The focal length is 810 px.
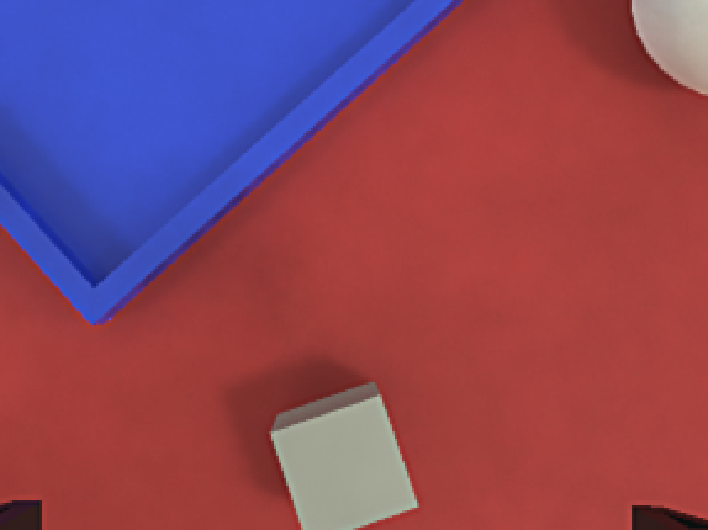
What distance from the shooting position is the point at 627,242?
26.6cm

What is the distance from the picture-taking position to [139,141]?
10.18 inches

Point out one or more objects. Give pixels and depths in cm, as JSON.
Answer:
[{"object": "cube", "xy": [341, 462], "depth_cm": 22.9}]

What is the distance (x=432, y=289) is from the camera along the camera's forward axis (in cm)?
26.3

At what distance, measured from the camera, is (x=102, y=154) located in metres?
0.258

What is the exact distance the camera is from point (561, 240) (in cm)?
26.5
